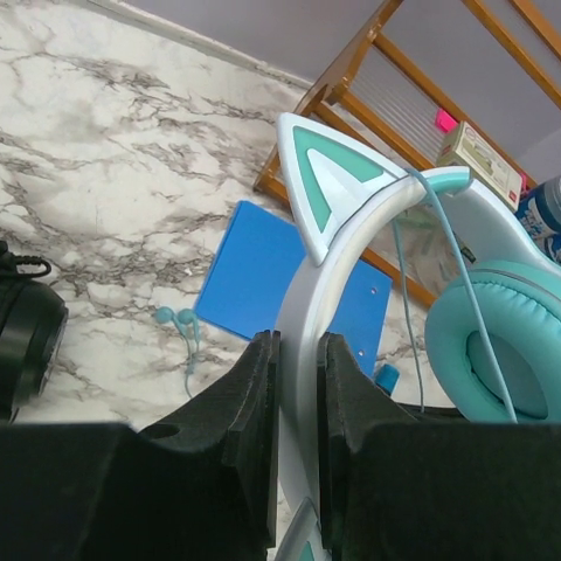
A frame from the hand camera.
quick one: does the black headphones have to move left or right to line up with the gripper?
[A] right [B] left
Answer: A
Horizontally in the image, is the cat ear on the left or the right of the black headphones?
[A] right [B] left
Answer: A
For moving the cat ear to the black headphones, state the direction in the image: up or down.
[A] up [B] down
Answer: B
Moving the black headphones so it sits at the cat ear: farther from the camera, or closer to the camera?
[A] closer [B] farther
Answer: A
